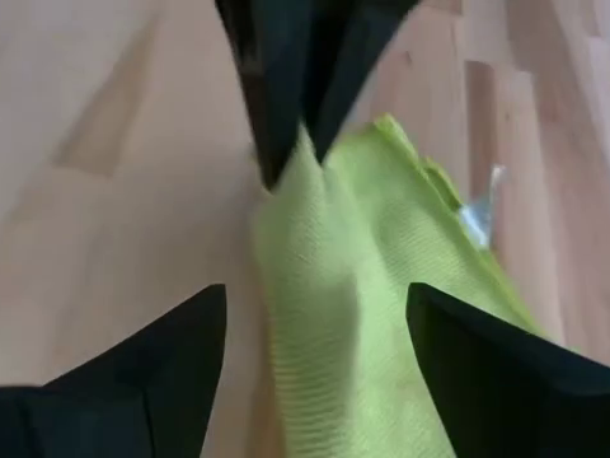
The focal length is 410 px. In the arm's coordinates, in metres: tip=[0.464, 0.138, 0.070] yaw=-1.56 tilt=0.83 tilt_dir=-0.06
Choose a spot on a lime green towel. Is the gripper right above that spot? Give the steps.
Lime green towel: pixel (359, 233)
Going straight down, the gripper lands at: (293, 353)
Error right in the image ~ 0.030 m
Error up in the image ~ 0.051 m
Image right, in the arm's axes = (cos(yaw), sin(yaw)) = (cos(-1.56), sin(-1.56)) = (0.011, -1.000)
Image up, in the arm's axes = (-sin(yaw), cos(yaw)) = (1.000, 0.011)
Move = error right * image right + error up * image up = 0.030 * (0.011, -1.000) + 0.051 * (1.000, 0.011) = (0.051, -0.029) m
New position = tip + move = (0.464, 0.138) + (0.051, -0.029) = (0.515, 0.109) m
Distance to move = sqrt(0.051**2 + (-0.029)**2) = 0.059 m
Lined up (within 0.02 m)? 0.059 >= 0.02, so no
